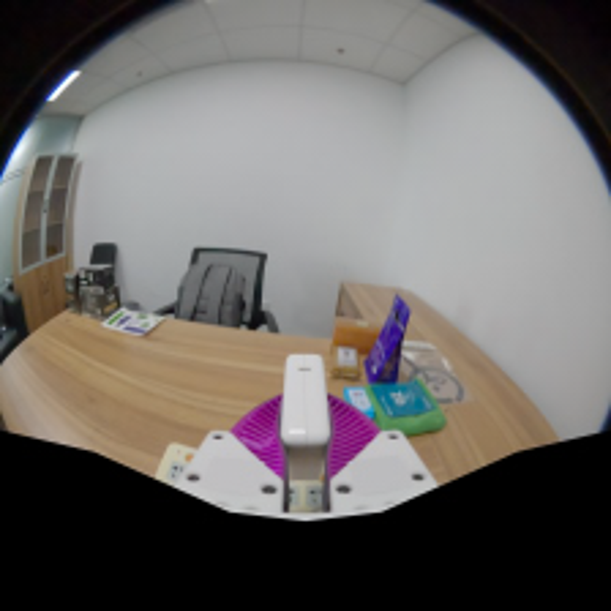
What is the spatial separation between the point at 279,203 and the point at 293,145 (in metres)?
0.437

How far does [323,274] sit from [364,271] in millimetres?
308

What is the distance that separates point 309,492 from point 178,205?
182.3 cm

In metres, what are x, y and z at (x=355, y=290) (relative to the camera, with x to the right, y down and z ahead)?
(0.260, -0.074, 1.224)

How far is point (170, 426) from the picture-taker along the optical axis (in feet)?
1.009

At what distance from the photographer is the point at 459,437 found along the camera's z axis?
34.2cm

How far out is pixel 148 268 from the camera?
62.89 inches

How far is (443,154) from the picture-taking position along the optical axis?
97.4 centimetres

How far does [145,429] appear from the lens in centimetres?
28.2

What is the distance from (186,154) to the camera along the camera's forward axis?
132.4cm

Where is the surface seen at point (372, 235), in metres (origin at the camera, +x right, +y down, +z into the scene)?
(0.482, -0.499, 1.641)

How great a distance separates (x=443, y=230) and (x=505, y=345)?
0.702 meters

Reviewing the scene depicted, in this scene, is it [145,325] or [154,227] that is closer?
[145,325]

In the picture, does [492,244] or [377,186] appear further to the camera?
[377,186]

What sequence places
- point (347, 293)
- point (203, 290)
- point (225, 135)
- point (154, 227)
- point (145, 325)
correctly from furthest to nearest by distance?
1. point (154, 227)
2. point (225, 135)
3. point (347, 293)
4. point (203, 290)
5. point (145, 325)

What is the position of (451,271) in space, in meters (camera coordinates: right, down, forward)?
(0.710, -0.163, 1.004)

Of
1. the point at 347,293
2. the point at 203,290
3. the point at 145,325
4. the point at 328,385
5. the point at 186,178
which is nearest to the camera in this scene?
the point at 328,385

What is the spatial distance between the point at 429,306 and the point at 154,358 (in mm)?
1245

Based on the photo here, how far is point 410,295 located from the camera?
1.321m

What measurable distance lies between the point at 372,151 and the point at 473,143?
85.4 cm

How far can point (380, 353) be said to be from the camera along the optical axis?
0.516 m

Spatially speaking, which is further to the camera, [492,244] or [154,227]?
[154,227]

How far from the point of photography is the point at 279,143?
1371mm
